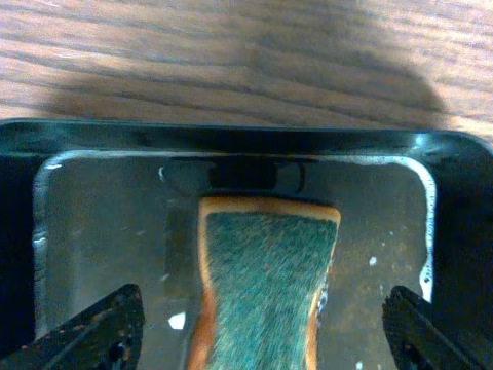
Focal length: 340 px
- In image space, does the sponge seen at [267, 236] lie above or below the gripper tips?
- In the image, the sponge seen at [267, 236] is above the gripper tips.
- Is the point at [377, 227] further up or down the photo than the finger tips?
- In the photo, the point at [377, 227] appears further up.
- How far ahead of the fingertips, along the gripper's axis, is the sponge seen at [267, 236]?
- Around 2.5cm forward.
